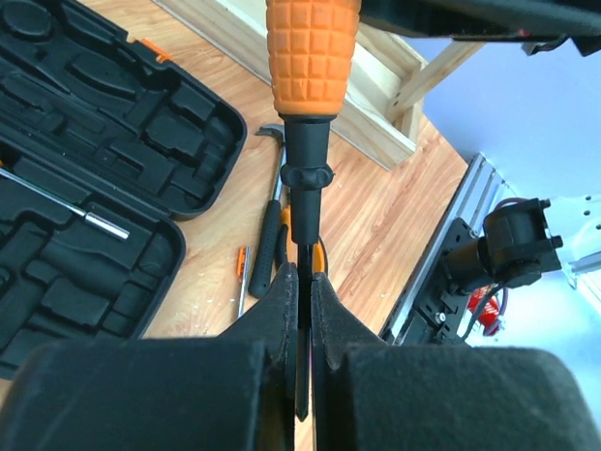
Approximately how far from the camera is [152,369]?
0.032m

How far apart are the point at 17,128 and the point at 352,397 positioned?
34.3cm

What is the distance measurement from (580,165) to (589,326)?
0.301 m

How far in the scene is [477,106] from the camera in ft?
2.236

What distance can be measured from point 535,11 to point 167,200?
12.21 inches

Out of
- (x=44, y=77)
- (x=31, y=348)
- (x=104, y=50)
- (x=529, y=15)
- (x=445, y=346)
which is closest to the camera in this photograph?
(x=445, y=346)

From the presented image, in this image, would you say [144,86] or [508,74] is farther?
[508,74]

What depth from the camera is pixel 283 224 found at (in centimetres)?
39.8

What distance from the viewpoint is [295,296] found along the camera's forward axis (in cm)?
11.2

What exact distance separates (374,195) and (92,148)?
33.7cm

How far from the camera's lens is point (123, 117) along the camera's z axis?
35.3 cm

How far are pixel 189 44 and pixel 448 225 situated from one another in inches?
17.06

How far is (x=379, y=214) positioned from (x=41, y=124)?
0.378 meters

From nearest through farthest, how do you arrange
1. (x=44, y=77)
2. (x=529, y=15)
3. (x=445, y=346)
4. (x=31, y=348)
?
(x=445, y=346), (x=529, y=15), (x=31, y=348), (x=44, y=77)

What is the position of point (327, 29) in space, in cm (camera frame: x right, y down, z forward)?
(0.7, -5.0, 9.6)

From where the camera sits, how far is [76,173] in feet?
0.970

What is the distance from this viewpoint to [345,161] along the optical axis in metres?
0.512

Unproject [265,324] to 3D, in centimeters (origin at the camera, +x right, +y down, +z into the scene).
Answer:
(-0.8, 2.3, 8.7)

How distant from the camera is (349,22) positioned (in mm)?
98

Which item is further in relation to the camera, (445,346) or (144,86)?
(144,86)

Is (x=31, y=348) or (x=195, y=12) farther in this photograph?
(x=195, y=12)

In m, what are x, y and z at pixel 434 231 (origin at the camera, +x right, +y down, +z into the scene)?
(0.198, 0.009, 0.556)

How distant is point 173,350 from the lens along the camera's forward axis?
1.31 inches
